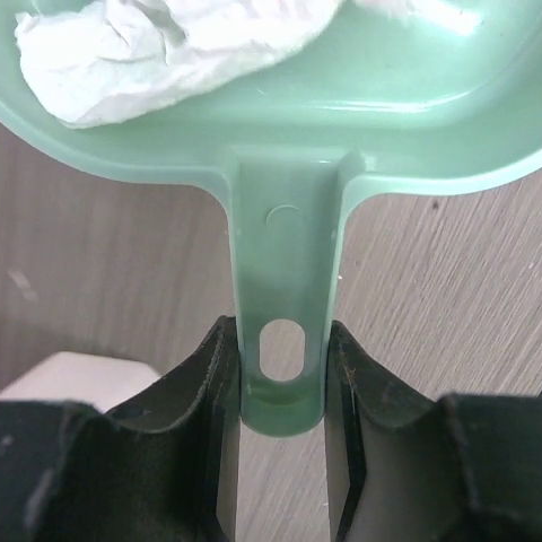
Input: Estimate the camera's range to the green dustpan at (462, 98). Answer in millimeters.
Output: It's 105 millimeters away.
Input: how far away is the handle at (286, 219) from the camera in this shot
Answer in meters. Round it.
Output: 0.10 meters or so.
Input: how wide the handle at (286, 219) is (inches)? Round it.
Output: Just about 1 inch.
